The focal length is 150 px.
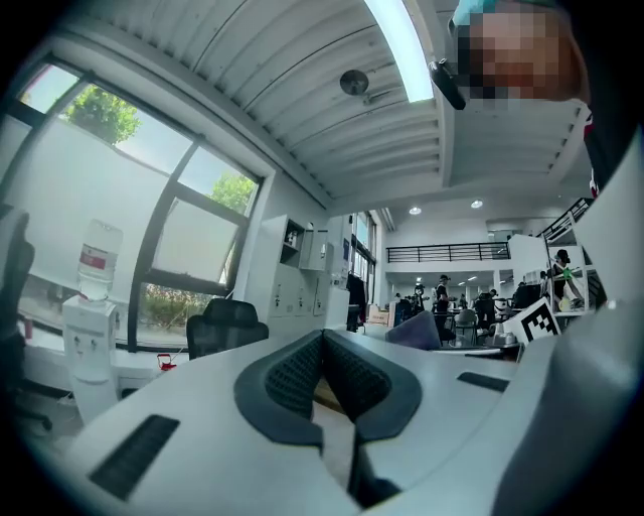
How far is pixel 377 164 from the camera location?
198.6cm

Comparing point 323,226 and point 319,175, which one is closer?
point 319,175

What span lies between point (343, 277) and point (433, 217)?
5.310 meters

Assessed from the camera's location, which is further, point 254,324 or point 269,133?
point 269,133

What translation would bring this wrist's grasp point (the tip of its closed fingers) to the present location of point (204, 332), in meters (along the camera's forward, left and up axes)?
(0.665, 0.778, -0.445)

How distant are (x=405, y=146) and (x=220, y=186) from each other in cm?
239.5

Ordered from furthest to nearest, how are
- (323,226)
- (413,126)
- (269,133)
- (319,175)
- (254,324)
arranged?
(323,226), (319,175), (269,133), (413,126), (254,324)

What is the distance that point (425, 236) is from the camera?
5765 millimetres

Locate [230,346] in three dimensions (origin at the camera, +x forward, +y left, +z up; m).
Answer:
(0.838, 0.622, -0.611)

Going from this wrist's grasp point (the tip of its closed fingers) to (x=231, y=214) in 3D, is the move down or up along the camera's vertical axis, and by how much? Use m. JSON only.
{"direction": "up", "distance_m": 0.551}

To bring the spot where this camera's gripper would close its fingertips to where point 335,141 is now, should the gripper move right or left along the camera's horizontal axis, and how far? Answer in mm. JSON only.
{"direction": "right", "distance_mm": 143}

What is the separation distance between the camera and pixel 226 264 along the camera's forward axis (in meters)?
1.732

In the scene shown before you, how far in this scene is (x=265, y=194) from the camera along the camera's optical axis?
5.984ft

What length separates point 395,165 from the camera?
192.9cm

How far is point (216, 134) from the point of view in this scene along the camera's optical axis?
123.5 cm

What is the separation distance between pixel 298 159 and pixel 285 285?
72.69 inches

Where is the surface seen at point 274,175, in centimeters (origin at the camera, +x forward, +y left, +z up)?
(185.9, 66.7, 106.6)

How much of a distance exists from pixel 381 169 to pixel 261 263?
7.006 feet

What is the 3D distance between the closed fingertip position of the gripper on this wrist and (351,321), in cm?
309.4

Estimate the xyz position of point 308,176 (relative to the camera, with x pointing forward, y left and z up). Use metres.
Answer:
(2.304, 0.250, 1.271)

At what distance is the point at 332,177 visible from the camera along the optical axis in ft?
7.832

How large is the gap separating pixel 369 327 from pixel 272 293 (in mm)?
4623

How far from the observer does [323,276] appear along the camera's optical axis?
74.89 inches

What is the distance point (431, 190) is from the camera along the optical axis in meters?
1.904

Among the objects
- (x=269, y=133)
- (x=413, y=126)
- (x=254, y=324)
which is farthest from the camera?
(x=269, y=133)

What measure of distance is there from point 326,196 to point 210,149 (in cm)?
201.4

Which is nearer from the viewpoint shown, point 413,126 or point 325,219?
point 413,126
